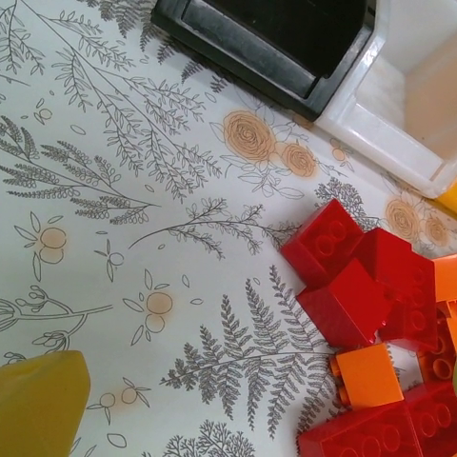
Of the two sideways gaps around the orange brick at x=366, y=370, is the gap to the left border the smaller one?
No.

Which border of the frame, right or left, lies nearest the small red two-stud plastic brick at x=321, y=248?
Right.

